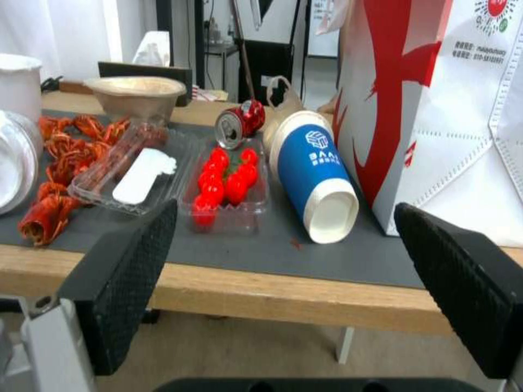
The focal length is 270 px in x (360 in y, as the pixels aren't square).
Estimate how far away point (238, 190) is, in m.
0.32
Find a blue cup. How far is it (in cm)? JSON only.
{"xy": [316, 175], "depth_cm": 28.0}
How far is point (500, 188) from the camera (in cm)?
29.0
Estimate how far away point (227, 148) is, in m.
0.50
